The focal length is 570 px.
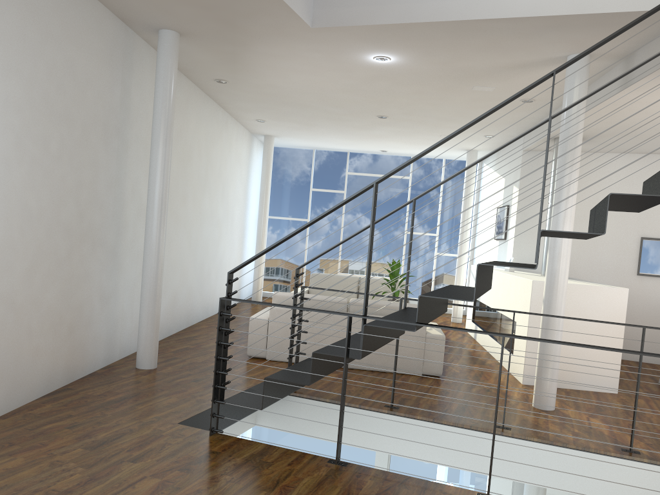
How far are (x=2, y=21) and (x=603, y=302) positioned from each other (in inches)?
173

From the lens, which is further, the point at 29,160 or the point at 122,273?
the point at 122,273

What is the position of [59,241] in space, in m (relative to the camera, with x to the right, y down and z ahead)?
(-1.59, -0.12, 3.35)

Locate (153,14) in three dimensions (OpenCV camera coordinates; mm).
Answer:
(-1152, -1614, 3719)

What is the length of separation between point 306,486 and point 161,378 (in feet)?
6.02

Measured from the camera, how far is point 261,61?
4.56 metres

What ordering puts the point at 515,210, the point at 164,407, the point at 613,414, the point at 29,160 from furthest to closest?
the point at 515,210 > the point at 613,414 > the point at 164,407 > the point at 29,160

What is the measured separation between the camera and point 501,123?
19.9 ft

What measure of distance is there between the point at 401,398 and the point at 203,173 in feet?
11.0

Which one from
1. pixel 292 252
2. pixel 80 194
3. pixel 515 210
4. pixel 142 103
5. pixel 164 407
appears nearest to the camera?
pixel 164 407

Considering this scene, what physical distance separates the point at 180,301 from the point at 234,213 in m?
2.10

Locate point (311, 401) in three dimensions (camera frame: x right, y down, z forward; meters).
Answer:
(-0.12, 0.92, 3.77)

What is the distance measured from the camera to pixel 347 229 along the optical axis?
9097mm

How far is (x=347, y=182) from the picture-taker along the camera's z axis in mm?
9062

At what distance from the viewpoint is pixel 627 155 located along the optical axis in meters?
6.09

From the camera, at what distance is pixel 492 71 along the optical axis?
433 centimetres

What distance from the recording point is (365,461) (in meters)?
9.08

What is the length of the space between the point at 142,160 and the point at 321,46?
162cm

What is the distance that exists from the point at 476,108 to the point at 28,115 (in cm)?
399

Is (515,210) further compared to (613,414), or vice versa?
(515,210)

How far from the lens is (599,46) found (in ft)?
7.68

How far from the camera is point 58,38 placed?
317 cm

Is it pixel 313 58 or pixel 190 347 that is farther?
pixel 190 347
